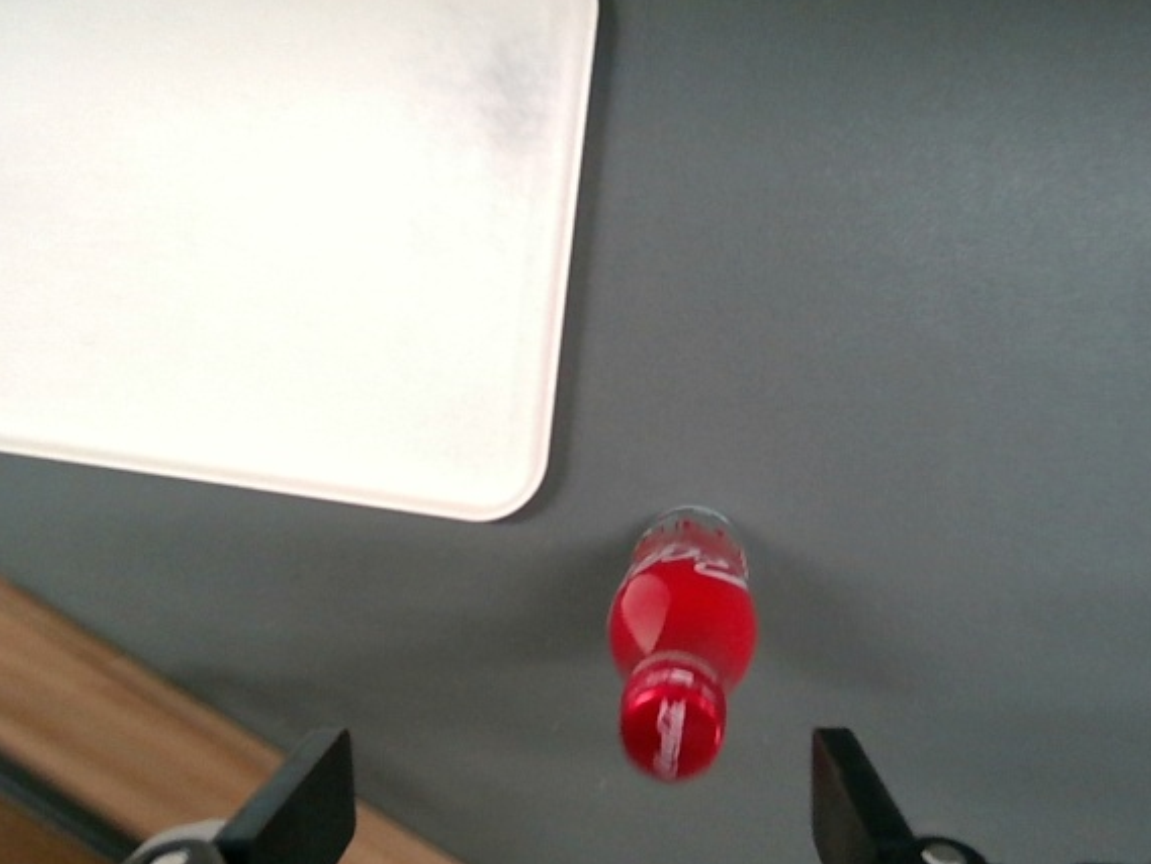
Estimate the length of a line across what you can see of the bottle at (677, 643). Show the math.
Real size ≈ 4.9 cm
Opposite edges: (611, 643), (755, 643)
Apparent size = 755 − 611 = 144 px
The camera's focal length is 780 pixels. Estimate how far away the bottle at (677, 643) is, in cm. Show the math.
Distance = focal length × real size / apparent size = 780 × 4.9 / 144 = 26.5 cm
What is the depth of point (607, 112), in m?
0.354
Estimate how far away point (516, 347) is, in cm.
37.1
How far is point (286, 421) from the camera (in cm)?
38.5
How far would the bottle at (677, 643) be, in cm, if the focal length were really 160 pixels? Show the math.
Distance = focal length × real size / apparent size = 160 × 4.9 / 144 = 5.4 cm
